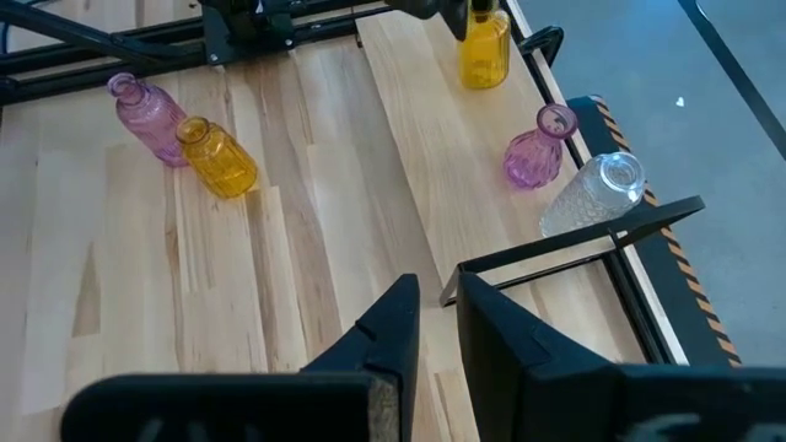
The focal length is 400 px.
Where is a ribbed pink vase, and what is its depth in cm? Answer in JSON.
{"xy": [151, 116], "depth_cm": 44.5}
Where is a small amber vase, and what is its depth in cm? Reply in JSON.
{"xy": [222, 163], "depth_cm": 45.3}
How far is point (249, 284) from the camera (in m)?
0.470
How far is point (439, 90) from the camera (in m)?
0.509
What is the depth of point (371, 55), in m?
0.529
